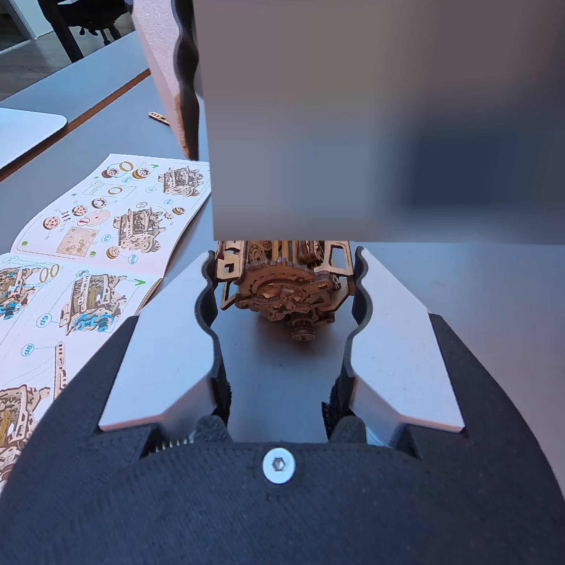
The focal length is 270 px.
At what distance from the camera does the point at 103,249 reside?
0.746 feet

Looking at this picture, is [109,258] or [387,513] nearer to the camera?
[387,513]

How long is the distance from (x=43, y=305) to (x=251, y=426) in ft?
0.56

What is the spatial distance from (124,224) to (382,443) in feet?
0.83

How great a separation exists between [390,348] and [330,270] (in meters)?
0.06

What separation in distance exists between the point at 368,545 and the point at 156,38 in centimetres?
17.7

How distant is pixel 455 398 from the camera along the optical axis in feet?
0.21

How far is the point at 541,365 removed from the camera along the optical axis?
0.532 ft

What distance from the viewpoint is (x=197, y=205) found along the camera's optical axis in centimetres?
25.3

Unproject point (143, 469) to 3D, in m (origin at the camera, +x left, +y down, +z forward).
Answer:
(0.025, 0.034, 0.051)

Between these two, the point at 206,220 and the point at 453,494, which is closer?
the point at 453,494

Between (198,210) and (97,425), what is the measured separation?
0.22 meters

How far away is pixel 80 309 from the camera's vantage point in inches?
7.65

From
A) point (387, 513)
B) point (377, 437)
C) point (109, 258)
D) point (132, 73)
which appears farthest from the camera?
point (132, 73)

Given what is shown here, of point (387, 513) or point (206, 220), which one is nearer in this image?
point (387, 513)

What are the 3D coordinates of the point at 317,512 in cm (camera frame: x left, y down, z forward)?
(-0.6, 3.7, 4.6)

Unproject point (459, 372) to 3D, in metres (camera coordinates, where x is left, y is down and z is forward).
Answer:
(-0.046, 0.023, 0.071)

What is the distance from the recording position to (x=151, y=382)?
0.232ft

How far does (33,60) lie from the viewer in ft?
9.33

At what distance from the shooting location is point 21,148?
0.33 meters

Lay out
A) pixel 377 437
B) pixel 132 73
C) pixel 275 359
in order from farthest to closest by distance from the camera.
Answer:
1. pixel 132 73
2. pixel 275 359
3. pixel 377 437

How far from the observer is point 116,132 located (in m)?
0.34

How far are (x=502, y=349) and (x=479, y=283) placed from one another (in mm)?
49
